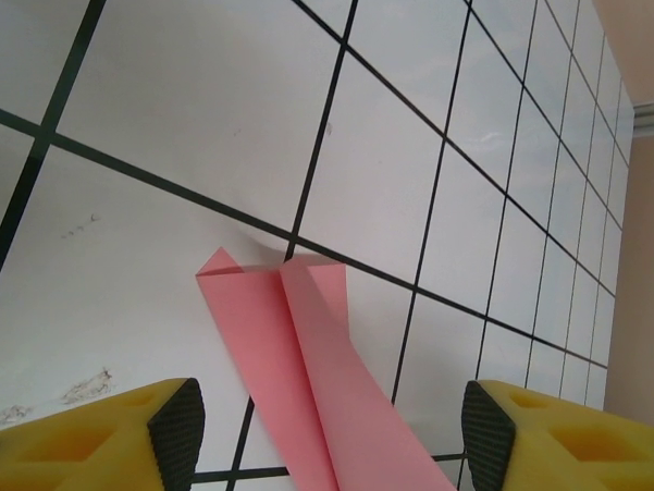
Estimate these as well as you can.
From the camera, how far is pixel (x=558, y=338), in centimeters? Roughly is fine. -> 45 centimeters.
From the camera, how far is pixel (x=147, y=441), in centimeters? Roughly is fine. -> 7 centimeters.
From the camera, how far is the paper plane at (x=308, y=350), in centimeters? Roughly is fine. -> 19 centimeters.
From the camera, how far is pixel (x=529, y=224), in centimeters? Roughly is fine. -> 38 centimeters.
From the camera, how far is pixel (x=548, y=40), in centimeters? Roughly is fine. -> 40 centimeters.
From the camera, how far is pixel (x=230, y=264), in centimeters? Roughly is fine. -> 17 centimeters.
